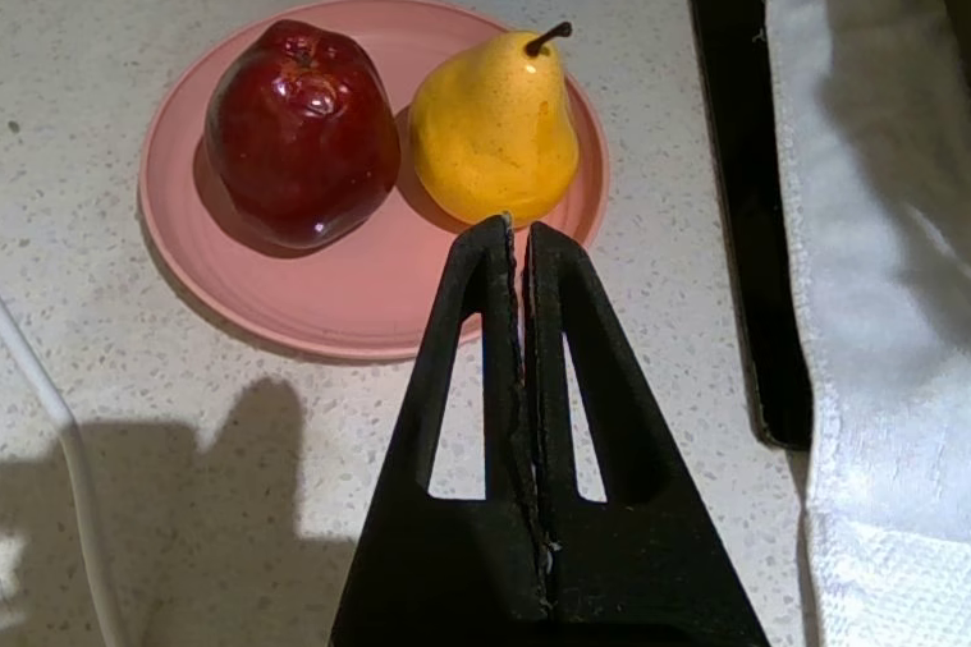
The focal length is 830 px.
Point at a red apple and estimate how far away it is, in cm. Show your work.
Position in the image: (302, 143)
Edge pixels: (252, 44), (355, 227)
Span in pixels = √((355 − 252)² + (227 − 44)²) = 210 px
True span ≈ 7.7 cm
Depth = focal length × true span / span in pixels = 830 × 7.7 / 210 = 30.4 cm
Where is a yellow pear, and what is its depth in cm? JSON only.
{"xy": [490, 124], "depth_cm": 31.0}
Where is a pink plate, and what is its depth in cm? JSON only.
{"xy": [337, 299], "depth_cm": 33.4}
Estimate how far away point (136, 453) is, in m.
0.302
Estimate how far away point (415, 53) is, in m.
0.413
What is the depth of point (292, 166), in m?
0.293
